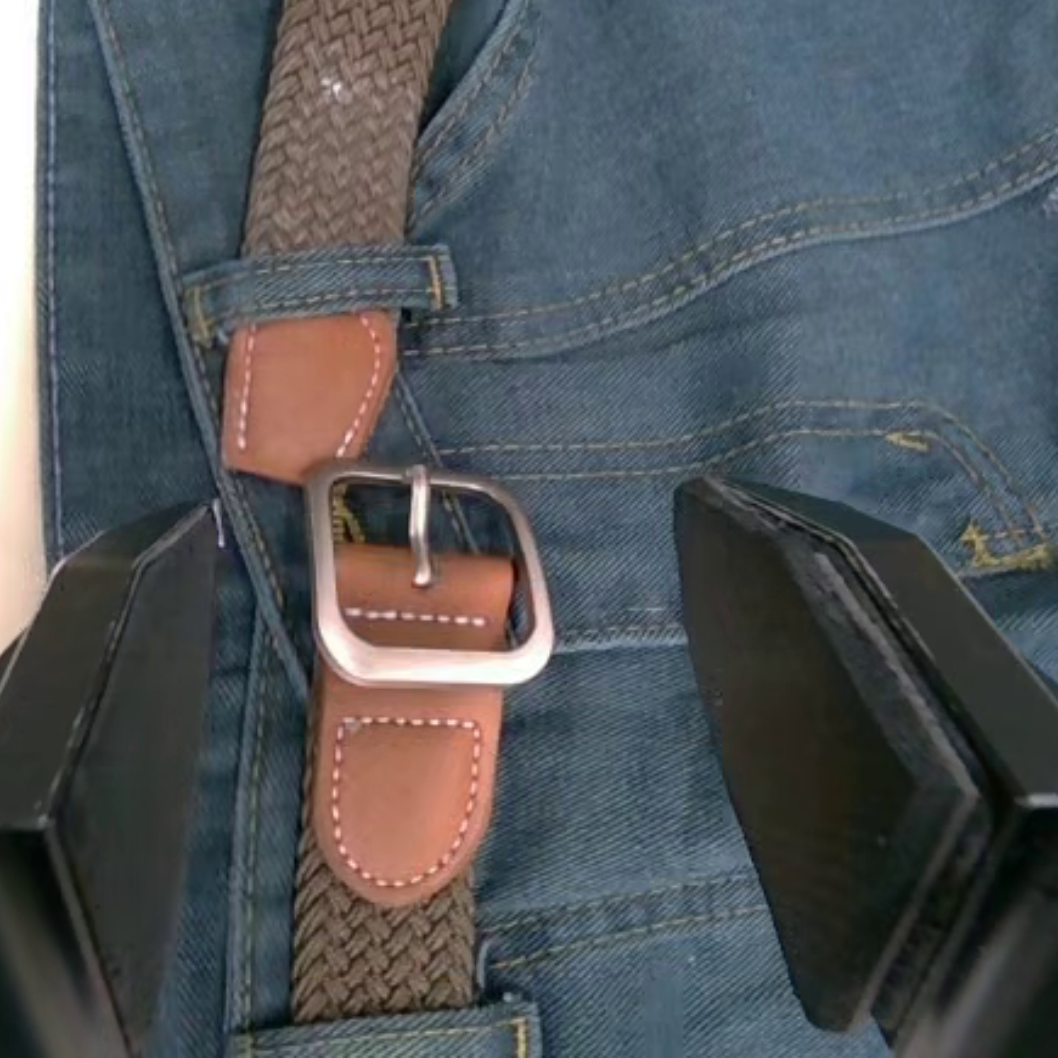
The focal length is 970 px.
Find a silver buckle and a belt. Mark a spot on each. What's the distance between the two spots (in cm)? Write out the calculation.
Silver buckle: at (366, 662), depth: about 13.5 cm
Belt: at (419, 662), depth: about 13.6 cm
Gap in the image plane: about 0.8 cm
Depth gap = 13.6 - 13.5 = 0.1 cm
Distance = sqrt(gap in the image plane^2 + depth gap^2) = sqrt(0.8^2 + 0.1^2) = 0.8 cm
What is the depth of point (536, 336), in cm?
18.0
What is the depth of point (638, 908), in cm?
16.1
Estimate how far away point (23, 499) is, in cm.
16.8
